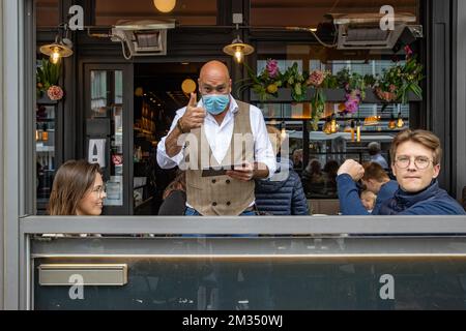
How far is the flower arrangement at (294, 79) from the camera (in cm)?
427.0
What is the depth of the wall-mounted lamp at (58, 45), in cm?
403.5
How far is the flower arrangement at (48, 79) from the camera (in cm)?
416.0
